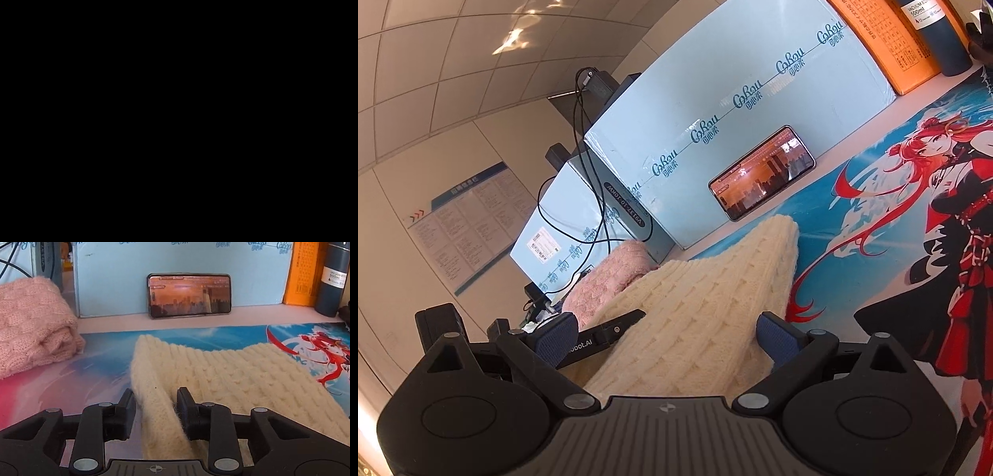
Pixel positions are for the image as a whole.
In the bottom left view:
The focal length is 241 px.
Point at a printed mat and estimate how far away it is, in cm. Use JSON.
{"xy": [349, 365], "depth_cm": 28.4}
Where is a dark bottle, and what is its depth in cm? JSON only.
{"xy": [333, 271], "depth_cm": 44.9}
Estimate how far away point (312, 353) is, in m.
0.32
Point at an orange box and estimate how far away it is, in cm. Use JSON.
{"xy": [311, 247], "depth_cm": 48.2}
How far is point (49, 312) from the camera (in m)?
0.26
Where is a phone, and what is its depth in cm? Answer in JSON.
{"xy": [188, 295], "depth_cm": 41.0}
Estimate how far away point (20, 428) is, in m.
0.08
